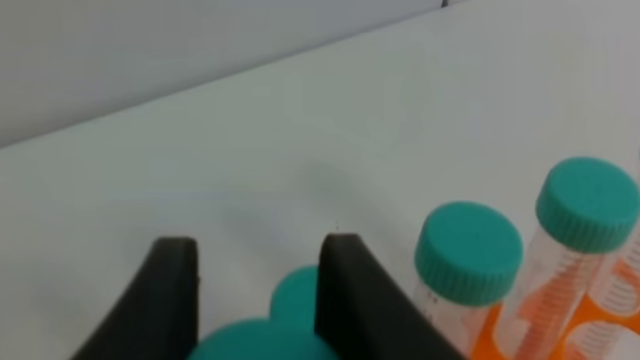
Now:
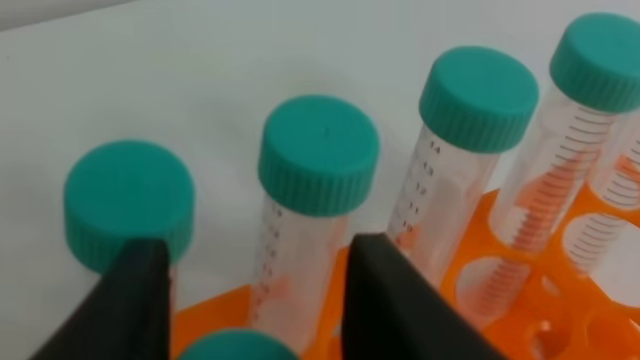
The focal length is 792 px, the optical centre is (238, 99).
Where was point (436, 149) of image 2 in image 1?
[433, 300]
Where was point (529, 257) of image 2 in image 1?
out of view
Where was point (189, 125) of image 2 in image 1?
[208, 226]
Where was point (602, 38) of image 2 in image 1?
[581, 185]
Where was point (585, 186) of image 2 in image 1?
[585, 295]
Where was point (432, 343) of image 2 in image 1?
on the gripper
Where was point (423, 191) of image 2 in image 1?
hidden
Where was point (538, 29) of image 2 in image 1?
[541, 107]
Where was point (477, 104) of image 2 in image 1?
[466, 265]
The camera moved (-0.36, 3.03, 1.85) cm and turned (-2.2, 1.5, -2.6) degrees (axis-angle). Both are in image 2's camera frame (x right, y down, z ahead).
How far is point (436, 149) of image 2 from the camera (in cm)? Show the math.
Match in image 1: (433, 300)
Lens distortion: small
Corrected for the turn = (433, 300) rotated by (2.2, -1.5, 2.6) degrees = (401, 275)
Parallax in y = 275 - 149 = 126 px
Pixels from centre = 275 - 99 = 176 px
Depth = (focal length · move down - pixels from centre · move ahead) / parallax = (792 · 3.03 - 176 · 1.85) / 126 = (2399.76 - 325.6) / 126 = 2074.16 / 126 = 16.5 cm
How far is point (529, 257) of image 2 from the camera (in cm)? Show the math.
Match in image 1: out of view, so can't triangulate
Depth by eye ≈ 21.9 cm
